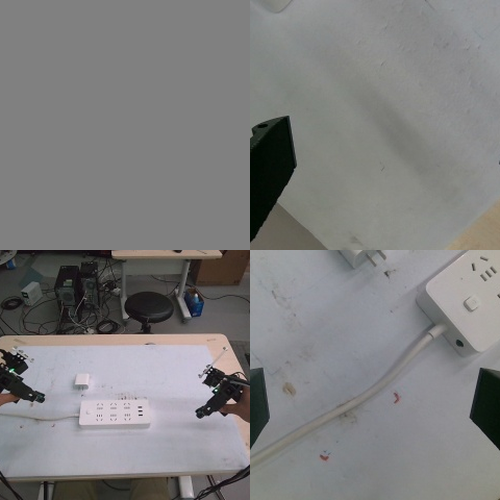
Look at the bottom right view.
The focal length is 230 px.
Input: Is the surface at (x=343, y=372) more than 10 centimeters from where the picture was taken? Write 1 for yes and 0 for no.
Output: 1
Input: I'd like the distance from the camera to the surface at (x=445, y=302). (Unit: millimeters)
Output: It's 224 millimeters away.
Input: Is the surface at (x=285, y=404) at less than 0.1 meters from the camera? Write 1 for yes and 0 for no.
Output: 0
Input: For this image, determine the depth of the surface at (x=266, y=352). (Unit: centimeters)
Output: About 22.8 centimeters.
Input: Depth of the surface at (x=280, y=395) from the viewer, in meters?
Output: 0.227 meters or so.
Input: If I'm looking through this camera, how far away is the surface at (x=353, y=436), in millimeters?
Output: About 232 millimeters.
